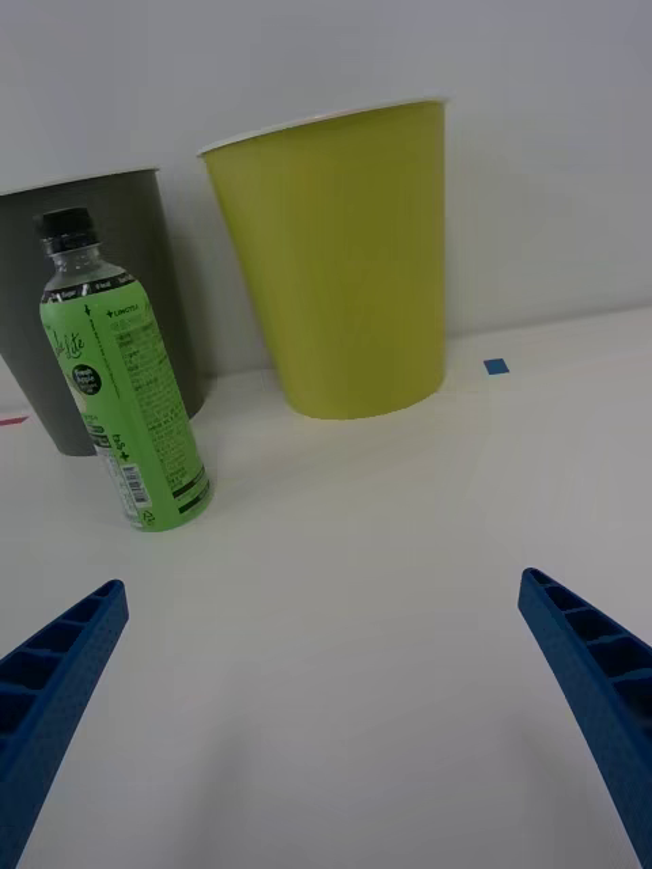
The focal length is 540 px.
Is the green bottle narrow enough to go between the gripper's fingers at their full opening of 3 cm?
Answer:
no
Keeping the camera still, which direction would the gray bin near (129, 222) have to move to be centred left-to-right in the image? Answer left or right.
Answer:
right
